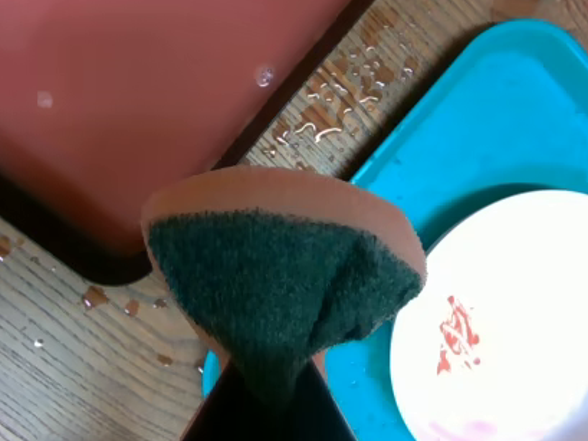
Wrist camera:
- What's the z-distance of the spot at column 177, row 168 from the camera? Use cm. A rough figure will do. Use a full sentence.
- The spot at column 177, row 168 appears at a camera distance of 25 centimeters.
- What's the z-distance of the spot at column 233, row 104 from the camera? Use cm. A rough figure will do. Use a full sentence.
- The spot at column 233, row 104 appears at a camera distance of 25 centimeters.
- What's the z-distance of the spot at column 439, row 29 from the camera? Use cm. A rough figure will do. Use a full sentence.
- The spot at column 439, row 29 appears at a camera distance of 27 centimeters.
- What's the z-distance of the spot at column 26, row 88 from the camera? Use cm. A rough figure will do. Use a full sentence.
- The spot at column 26, row 88 appears at a camera distance of 23 centimeters.
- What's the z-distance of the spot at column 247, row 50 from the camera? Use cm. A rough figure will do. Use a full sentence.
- The spot at column 247, row 50 appears at a camera distance of 25 centimeters.
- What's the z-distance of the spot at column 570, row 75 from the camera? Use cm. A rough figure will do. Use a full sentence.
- The spot at column 570, row 75 appears at a camera distance of 28 centimeters.
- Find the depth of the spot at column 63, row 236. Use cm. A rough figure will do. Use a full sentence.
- From where the picture was taken, the spot at column 63, row 236 is about 24 centimeters away.
